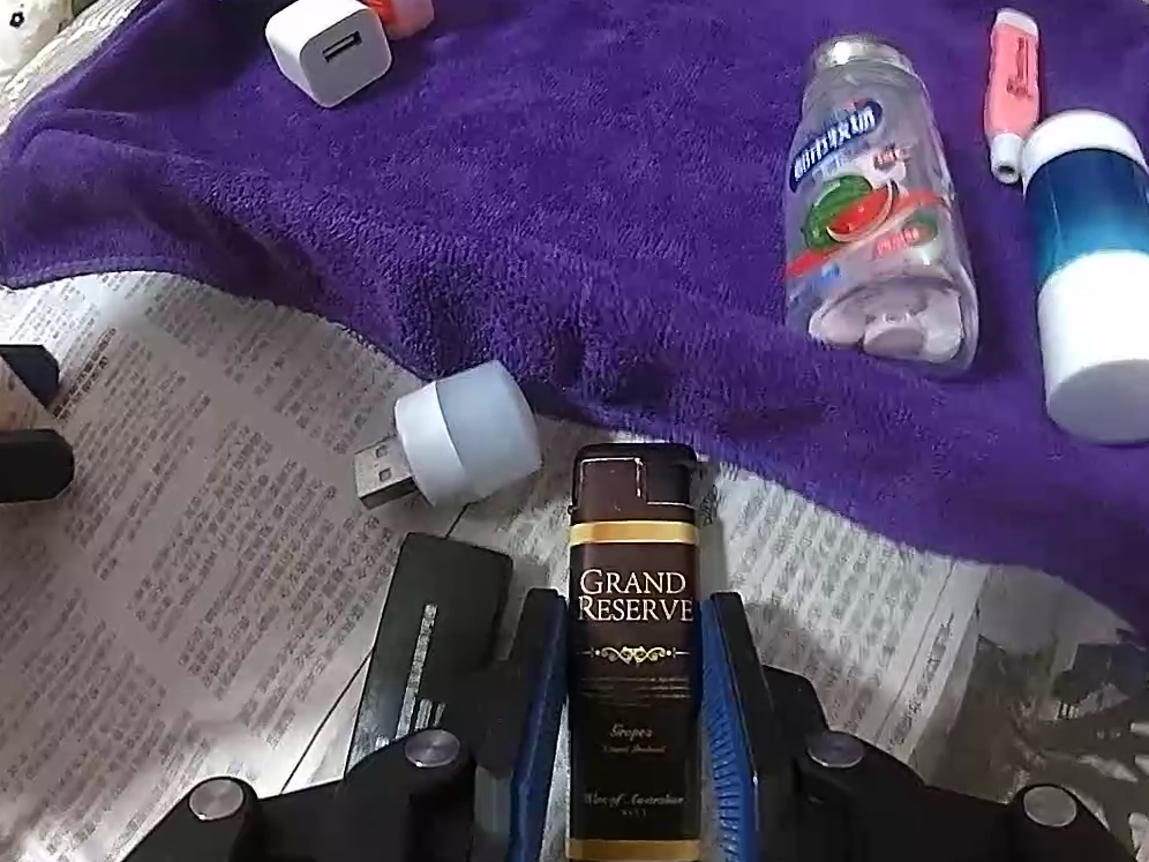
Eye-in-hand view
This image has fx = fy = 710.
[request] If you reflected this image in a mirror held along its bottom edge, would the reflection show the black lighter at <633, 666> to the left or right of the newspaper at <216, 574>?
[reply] right
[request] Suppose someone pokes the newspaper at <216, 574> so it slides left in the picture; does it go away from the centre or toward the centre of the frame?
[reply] away from the centre
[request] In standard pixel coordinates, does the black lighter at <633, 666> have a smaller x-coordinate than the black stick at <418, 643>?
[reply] no
